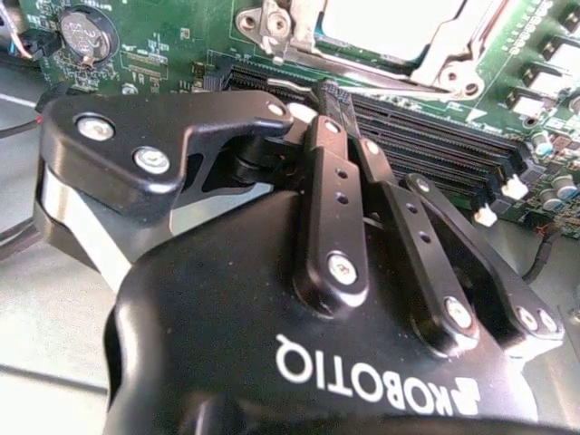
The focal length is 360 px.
[INFO] est. distance the cpu cover at pixel (449,46) to the spot at pixel (453,281): 9.8cm.
[INFO] the cpu cover at pixel (449,46) depth estimate: 13.0cm.
[INFO] the spot at pixel (453,281) camera depth: 7.3cm.
[INFO] distant one of the spot at pixel (131,134), the spot at pixel (562,197): The spot at pixel (562,197).
[INFO] closest to lens, the spot at pixel (392,226) or the spot at pixel (463,159): The spot at pixel (392,226).
[INFO] the spot at pixel (559,70) observed depth: 13.3cm.
[INFO] depth to the spot at pixel (560,151): 16.0cm.
